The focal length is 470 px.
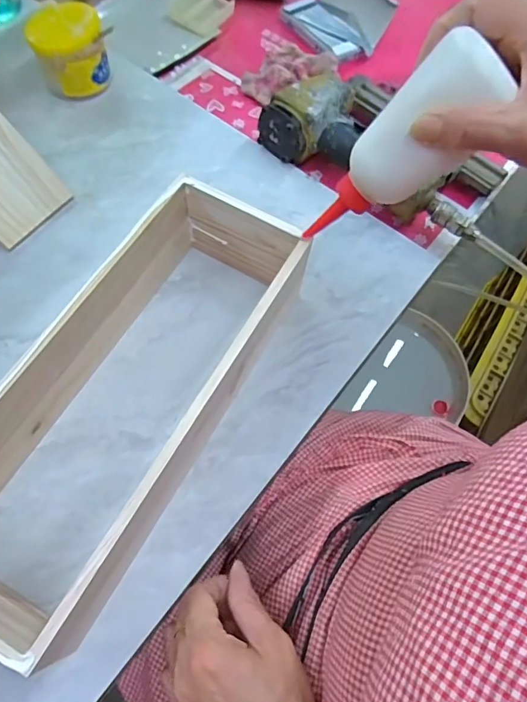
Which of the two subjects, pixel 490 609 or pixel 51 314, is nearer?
pixel 490 609

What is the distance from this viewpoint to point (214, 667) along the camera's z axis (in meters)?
0.27

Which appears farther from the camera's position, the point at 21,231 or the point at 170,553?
the point at 21,231

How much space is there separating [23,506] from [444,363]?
68.7 cm

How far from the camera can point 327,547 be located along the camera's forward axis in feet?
1.18

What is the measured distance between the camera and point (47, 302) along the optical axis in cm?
43.4

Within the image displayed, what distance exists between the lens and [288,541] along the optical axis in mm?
396

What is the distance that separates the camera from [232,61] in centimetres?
62.7

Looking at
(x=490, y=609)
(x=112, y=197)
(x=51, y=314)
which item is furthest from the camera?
(x=112, y=197)

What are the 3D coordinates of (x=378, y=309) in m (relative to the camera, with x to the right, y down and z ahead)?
(0.111, -0.040, 0.452)

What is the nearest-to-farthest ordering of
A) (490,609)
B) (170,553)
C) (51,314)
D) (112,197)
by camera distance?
(490,609) < (170,553) < (51,314) < (112,197)

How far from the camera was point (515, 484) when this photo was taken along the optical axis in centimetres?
20.1

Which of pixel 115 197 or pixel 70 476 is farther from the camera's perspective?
pixel 115 197

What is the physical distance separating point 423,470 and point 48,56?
556 mm

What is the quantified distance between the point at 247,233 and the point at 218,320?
8.4cm

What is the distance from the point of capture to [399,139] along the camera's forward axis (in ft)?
0.96

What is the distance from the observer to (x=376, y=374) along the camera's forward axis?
835 millimetres

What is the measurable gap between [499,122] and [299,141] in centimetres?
26.9

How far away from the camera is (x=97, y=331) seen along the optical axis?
1.308 ft

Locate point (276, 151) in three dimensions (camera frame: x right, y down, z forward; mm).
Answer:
(15, -219, 519)

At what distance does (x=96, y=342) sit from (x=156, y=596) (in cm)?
20.9

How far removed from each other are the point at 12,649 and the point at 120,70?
0.60 meters

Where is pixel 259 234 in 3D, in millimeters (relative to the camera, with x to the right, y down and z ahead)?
(-4, -98, 397)
